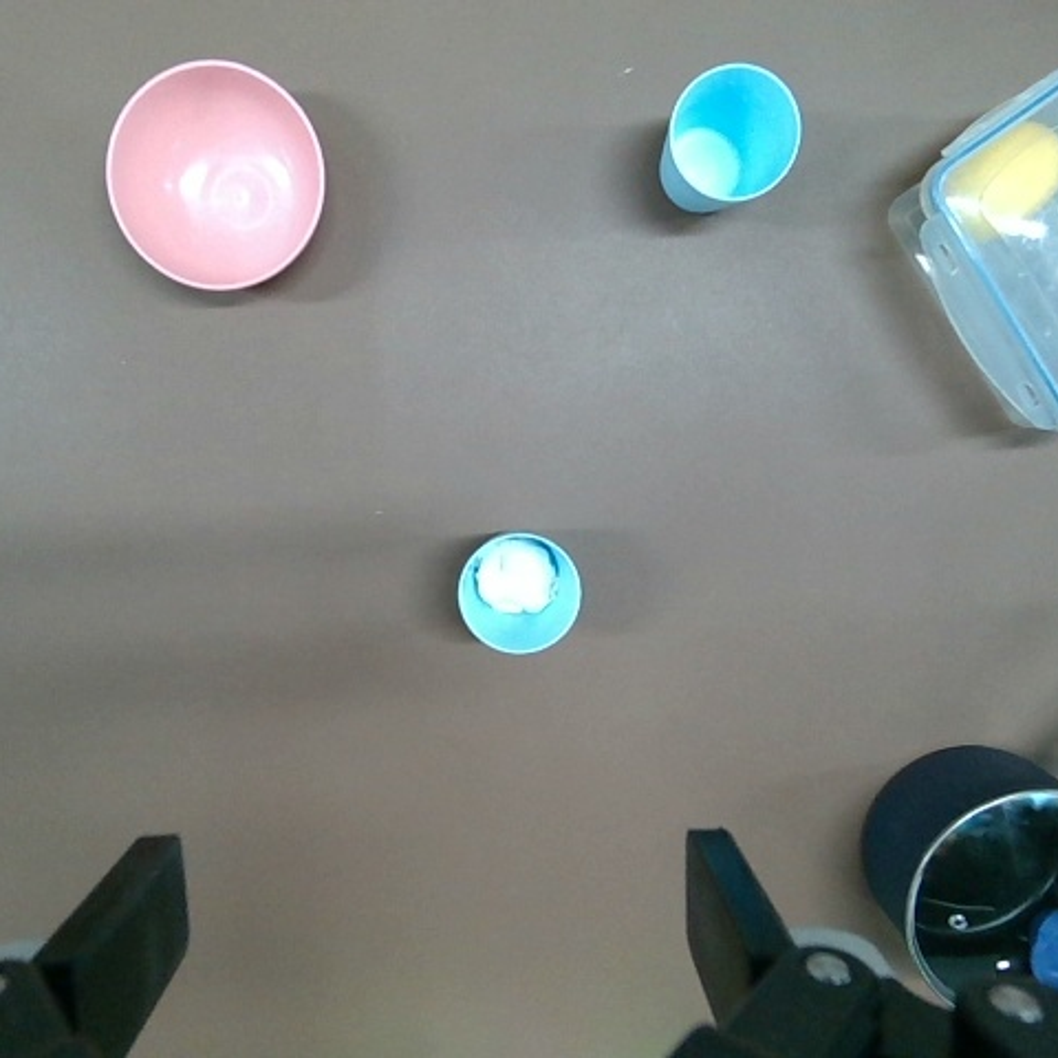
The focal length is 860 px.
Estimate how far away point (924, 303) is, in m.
0.58
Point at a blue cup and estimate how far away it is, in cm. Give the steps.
Location: (737, 122)
Opposite edges: (668, 126), (795, 154)
Size in pixels = sqrt((795 - 668)^2 + (154 - 126)^2) = 130 px
Real size ≈ 8.1 cm
Depth = focal length * real size / size in pixels = 860 * 8.1 / 130 = 53.6 cm
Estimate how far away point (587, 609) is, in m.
0.62
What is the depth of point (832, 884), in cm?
65.1
